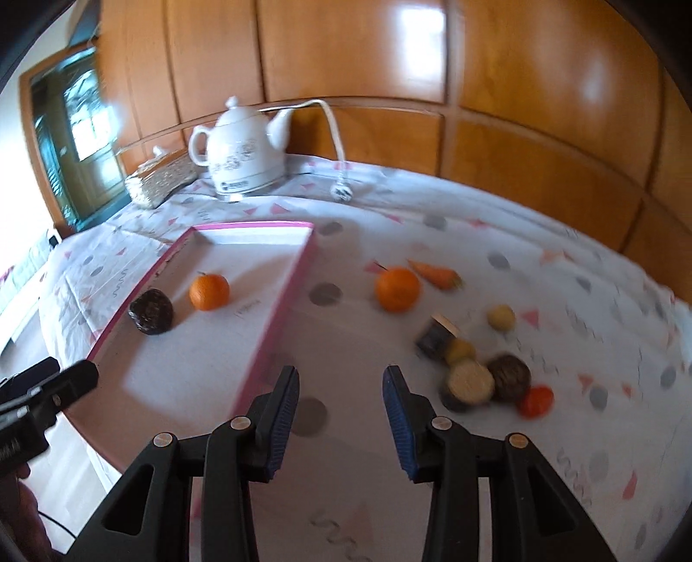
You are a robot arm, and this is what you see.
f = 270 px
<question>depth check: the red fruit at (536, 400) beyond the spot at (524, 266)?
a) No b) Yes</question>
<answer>a</answer>
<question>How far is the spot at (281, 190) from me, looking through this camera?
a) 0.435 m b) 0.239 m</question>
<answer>a</answer>
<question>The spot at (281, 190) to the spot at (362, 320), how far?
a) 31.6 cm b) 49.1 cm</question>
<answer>a</answer>
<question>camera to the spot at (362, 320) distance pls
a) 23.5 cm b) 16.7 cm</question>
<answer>a</answer>
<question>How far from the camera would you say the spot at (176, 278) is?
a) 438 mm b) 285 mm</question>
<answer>b</answer>
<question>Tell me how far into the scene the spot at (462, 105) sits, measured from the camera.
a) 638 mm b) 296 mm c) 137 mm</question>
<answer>b</answer>
